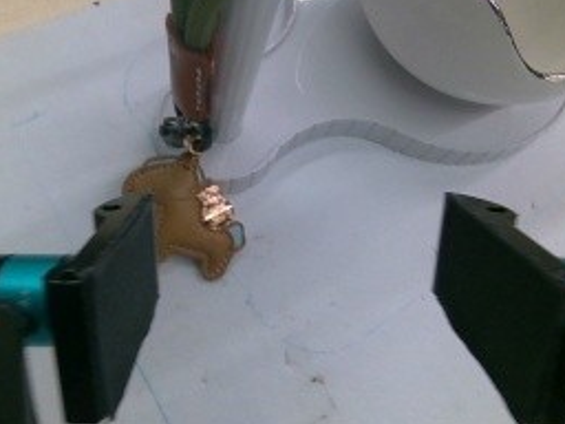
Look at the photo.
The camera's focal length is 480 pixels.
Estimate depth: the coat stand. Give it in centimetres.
No coat stand in view, so I can't say.
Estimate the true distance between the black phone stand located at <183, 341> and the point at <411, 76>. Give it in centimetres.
I can't tell, because I don't see any black phone stand.
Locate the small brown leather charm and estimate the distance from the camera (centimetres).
<186, 228>, 20.0 cm
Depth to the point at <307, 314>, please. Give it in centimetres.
About 21.3 cm
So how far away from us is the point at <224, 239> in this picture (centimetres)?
About 20.6 cm
